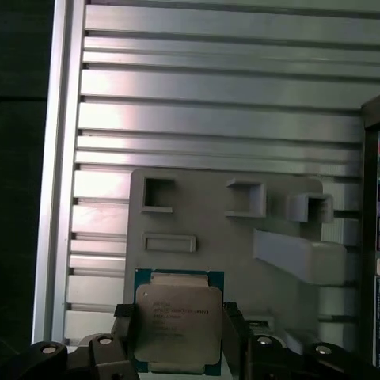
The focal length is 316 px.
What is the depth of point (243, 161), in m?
0.363
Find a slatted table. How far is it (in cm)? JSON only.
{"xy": [208, 119], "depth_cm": 36.6}
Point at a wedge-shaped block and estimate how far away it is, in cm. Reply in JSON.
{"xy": [299, 257], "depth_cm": 22.3}
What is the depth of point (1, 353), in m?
1.176
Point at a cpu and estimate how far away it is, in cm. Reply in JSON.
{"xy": [178, 317], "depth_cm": 15.2}
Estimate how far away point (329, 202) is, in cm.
31.5
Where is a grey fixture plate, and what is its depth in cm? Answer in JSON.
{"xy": [224, 239], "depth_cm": 35.1}
